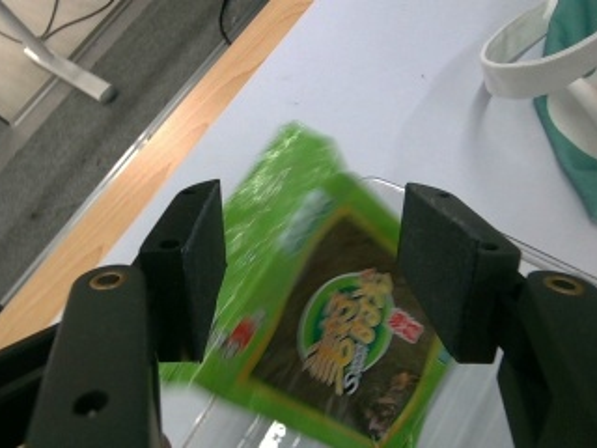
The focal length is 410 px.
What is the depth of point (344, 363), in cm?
18.9
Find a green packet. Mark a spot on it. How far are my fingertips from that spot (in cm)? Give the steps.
Where the fingertips would meet: at (303, 206), depth ≈ 10.8 cm
Green packet: at (327, 357), depth ≈ 18.5 cm
Forward = object depth - fingertip depth = 18.5 - 10.8 = 7.7 cm
Right of the fingertips ≈ 1.4 cm
Down from the fingertips ≈ 6.5 cm
Distance = √(forward² + right² + down²) = √(7.7² + 1.4² + 6.5²) = 10.2 cm
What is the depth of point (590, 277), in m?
0.233
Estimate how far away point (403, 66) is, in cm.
31.9
